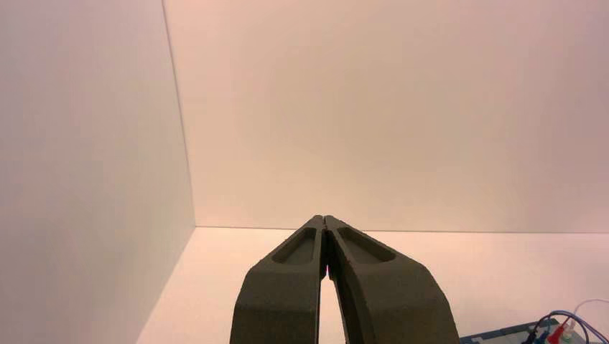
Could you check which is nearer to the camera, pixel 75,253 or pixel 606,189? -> pixel 75,253
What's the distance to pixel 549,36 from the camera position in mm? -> 564 mm
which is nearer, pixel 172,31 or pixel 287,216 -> pixel 172,31
